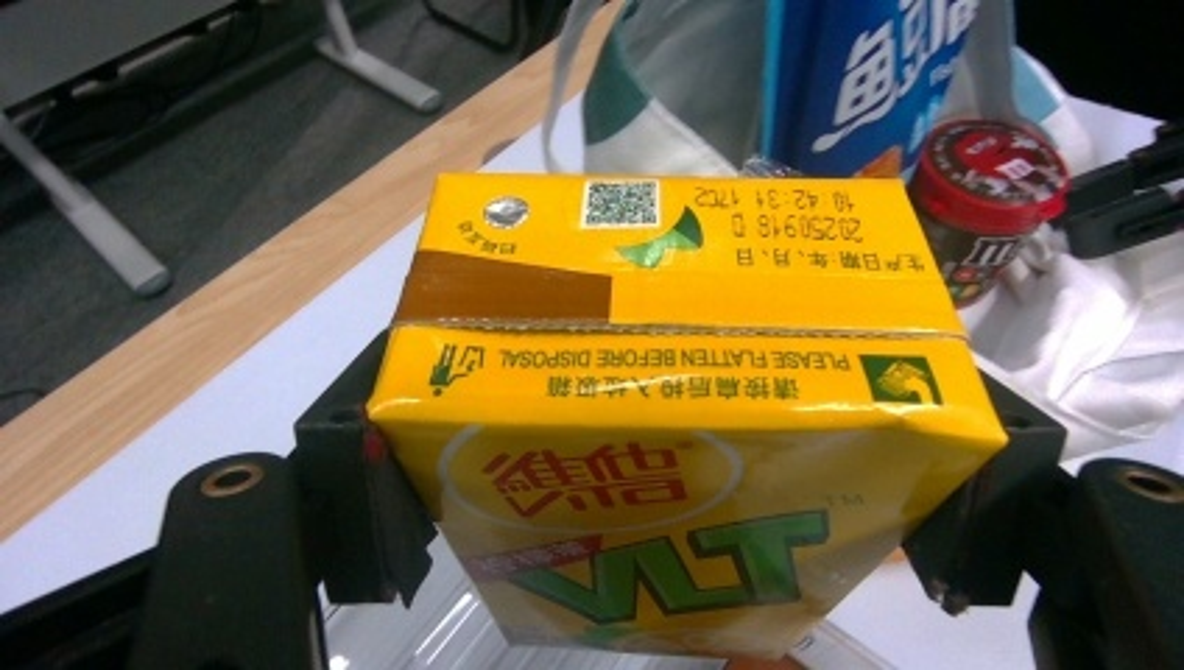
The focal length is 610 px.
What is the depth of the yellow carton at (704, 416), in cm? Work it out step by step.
Real size: about 6.9 cm
Opposite edges: (369, 412), (995, 420)
Apparent size = sqrt((995 - 369)^2 + (420 - 412)^2) = 626 px
Distance from the camera = focal length * real size / apparent size = 610 * 6.9 / 626 = 6.7 cm
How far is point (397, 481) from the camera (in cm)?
7.5
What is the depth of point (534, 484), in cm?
7.6
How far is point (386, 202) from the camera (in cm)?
43.1
